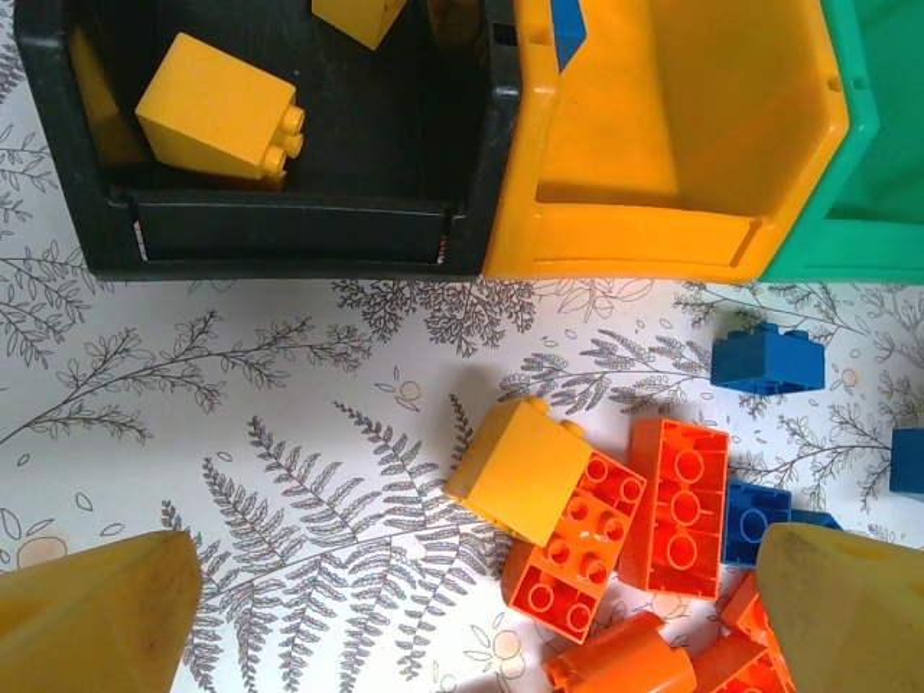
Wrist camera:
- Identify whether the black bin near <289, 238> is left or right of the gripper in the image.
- Left.
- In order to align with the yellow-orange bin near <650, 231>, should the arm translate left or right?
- Right.
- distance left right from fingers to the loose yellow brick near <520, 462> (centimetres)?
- 1.6 cm right.
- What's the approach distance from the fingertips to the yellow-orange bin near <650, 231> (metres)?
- 0.133 m.
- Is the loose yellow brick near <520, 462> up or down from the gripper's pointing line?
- Down.
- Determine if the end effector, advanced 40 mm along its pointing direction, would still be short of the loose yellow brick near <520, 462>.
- Yes.
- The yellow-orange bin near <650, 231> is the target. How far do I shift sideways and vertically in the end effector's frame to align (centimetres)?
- 6.5 cm right, 2.1 cm up.
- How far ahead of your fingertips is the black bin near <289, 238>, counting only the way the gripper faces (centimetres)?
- 10.0 cm.
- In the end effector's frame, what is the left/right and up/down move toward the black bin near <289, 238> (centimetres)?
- 5.7 cm left, 2.7 cm up.
